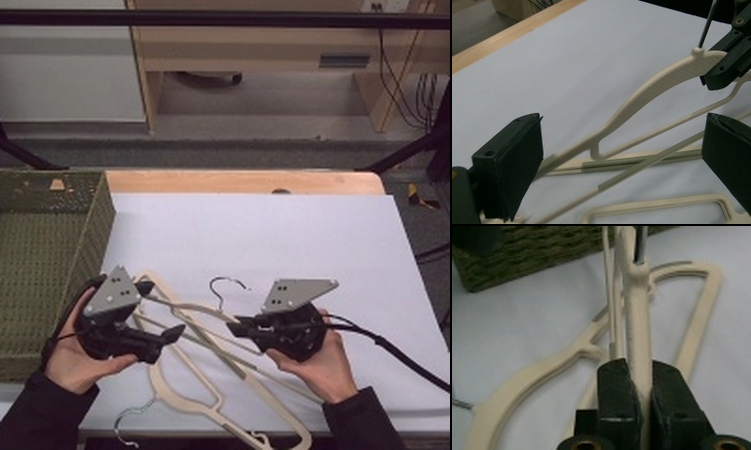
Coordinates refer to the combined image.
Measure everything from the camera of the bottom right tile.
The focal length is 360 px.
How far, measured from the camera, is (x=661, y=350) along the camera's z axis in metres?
0.28

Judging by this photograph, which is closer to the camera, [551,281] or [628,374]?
[628,374]

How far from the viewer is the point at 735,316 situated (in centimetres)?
30.5

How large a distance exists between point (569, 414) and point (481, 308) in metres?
0.15

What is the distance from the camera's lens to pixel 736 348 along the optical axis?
0.28 meters

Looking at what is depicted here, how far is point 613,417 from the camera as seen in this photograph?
0.255 feet

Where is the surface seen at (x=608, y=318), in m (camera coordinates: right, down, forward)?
(0.006, -0.015, 0.300)

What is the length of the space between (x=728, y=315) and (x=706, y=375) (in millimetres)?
69

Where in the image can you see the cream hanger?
(634,338)

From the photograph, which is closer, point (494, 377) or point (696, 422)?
point (696, 422)

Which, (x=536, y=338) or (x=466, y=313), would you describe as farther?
(x=466, y=313)

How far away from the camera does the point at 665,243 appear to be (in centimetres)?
38.5

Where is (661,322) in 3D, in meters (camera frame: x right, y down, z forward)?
(0.050, -0.013, 0.307)

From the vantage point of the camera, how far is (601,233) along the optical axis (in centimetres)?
37.0

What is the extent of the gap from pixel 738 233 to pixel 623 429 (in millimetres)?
365

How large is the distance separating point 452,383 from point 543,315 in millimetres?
96

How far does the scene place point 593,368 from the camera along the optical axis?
27.8 cm

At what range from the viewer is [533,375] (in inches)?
10.41
